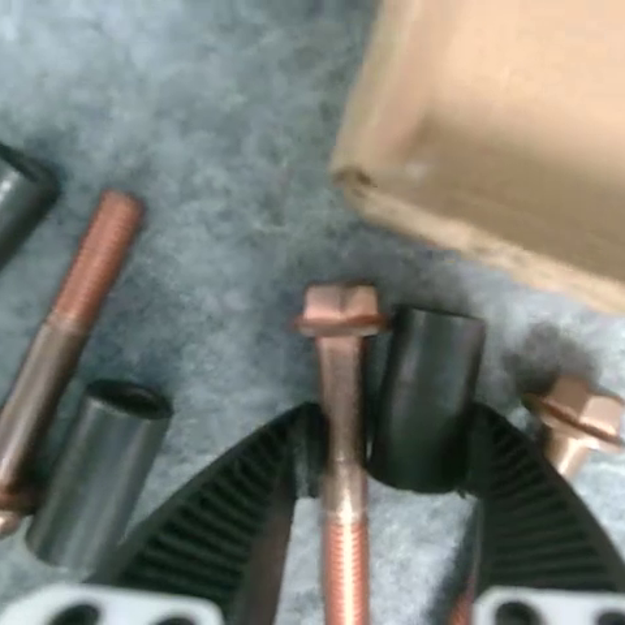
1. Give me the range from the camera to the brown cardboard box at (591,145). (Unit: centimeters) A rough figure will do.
Around 12 cm.
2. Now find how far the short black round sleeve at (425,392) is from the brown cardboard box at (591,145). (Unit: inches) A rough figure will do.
Approximately 2 in.
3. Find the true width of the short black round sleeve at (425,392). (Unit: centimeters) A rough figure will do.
That'd be about 2 cm.
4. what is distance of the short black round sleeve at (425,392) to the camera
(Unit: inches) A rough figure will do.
The camera is 4 in from the short black round sleeve at (425,392).
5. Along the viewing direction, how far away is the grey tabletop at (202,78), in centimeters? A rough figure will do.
About 12 cm.
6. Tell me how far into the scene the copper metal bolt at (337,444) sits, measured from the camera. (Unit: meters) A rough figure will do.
It's roughly 0.12 m from the lens.
